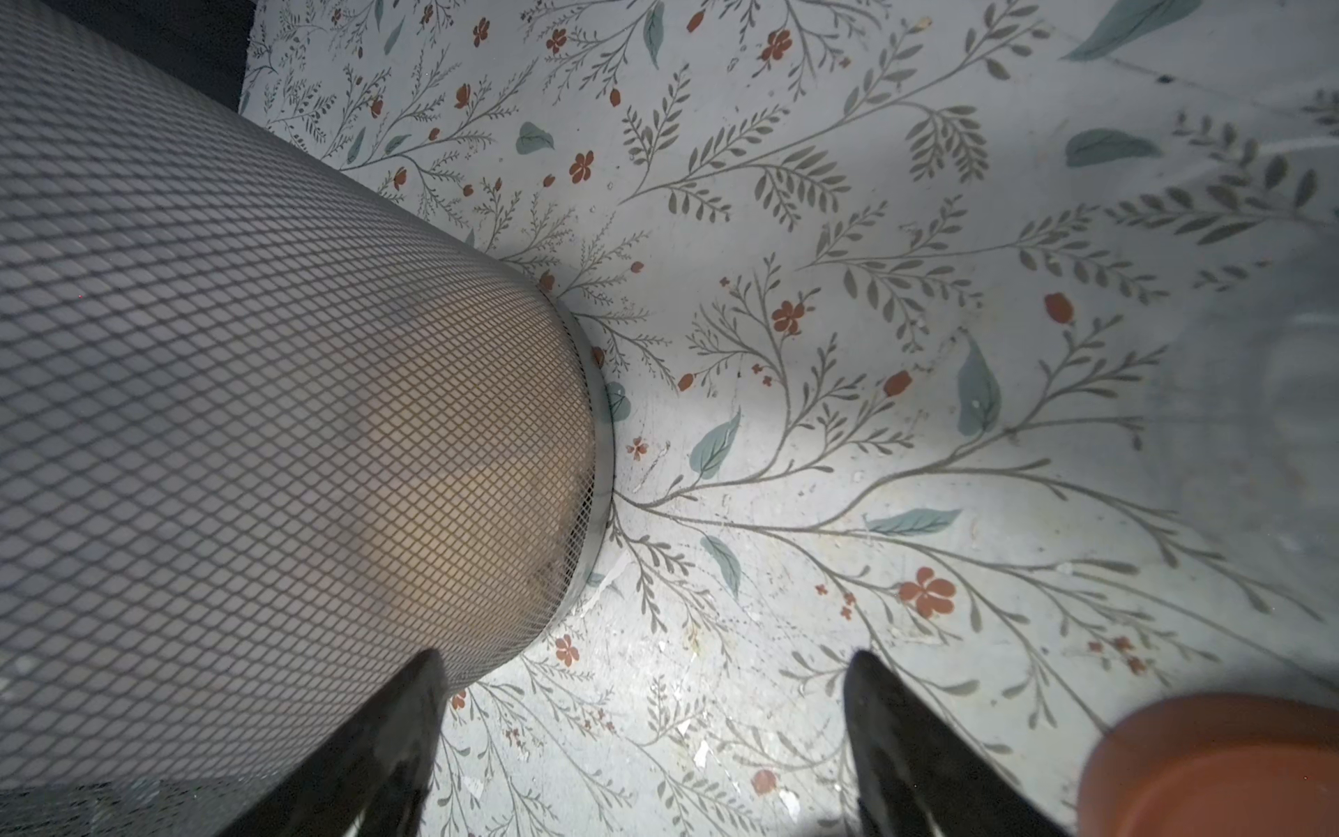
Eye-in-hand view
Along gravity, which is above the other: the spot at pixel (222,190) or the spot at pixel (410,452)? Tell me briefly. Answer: The one that's higher is the spot at pixel (222,190).
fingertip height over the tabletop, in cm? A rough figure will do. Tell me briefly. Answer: The tool tip's height over the tabletop is 10cm.
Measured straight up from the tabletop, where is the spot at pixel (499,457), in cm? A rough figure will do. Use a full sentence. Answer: Measured up from the tabletop, the spot at pixel (499,457) is at 7cm.
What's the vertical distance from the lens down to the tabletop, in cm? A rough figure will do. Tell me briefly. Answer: The lens's height over the tabletop is 19cm.
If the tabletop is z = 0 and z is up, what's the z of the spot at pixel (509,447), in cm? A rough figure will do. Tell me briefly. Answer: The spot at pixel (509,447) is 6cm above the tabletop.
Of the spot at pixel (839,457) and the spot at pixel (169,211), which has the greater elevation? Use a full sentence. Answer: Of the spot at pixel (839,457) and the spot at pixel (169,211), the spot at pixel (169,211) is higher.
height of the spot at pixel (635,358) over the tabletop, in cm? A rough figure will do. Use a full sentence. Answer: Measured up from the tabletop, the spot at pixel (635,358) is at 0cm.
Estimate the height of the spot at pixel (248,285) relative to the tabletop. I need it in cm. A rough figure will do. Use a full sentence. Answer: Relative to the tabletop, the height of the spot at pixel (248,285) is 14cm.
